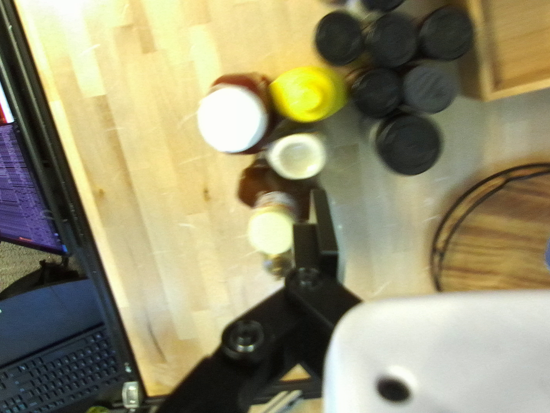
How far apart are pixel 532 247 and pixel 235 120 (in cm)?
38.9

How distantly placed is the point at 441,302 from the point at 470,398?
0.02 metres

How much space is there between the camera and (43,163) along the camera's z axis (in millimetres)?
497

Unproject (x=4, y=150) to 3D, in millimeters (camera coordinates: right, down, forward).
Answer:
(-340, -70, 513)

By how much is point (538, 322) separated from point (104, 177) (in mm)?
512

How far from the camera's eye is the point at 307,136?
340mm

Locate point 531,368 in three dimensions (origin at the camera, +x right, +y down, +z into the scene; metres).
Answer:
(0.042, 0.026, 0.065)

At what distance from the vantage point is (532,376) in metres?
0.06

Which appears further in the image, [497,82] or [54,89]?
[54,89]

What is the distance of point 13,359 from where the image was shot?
0.87m

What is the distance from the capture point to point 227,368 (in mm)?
91

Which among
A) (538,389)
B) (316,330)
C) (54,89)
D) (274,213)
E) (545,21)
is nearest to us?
(538,389)

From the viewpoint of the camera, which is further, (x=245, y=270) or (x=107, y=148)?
(x=245, y=270)

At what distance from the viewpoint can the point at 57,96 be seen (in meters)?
0.48

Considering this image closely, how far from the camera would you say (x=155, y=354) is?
59.2 cm

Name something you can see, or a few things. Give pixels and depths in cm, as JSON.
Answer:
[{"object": "keyboard", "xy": [38, 371], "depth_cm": 85.4}, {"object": "screen", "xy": [11, 184], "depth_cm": 53.6}]

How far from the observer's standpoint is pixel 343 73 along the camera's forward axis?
377 mm

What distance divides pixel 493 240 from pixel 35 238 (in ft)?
1.95
